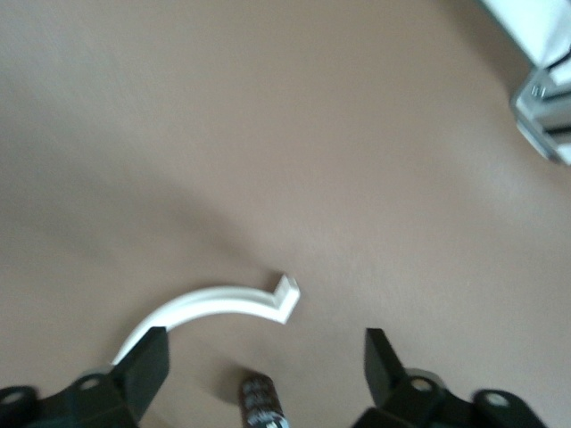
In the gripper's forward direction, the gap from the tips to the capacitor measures 6 cm.
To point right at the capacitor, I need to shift 1 cm to the left and 7 cm down.
